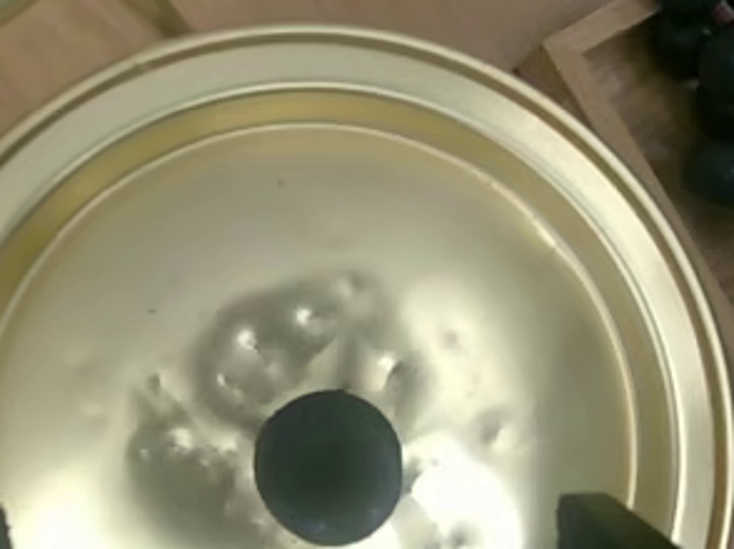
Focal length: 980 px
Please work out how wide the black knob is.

25mm

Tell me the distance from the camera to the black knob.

163mm

